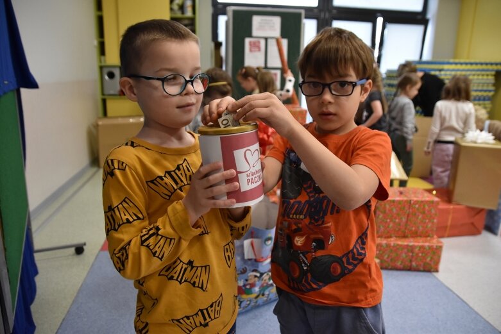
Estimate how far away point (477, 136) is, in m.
2.67
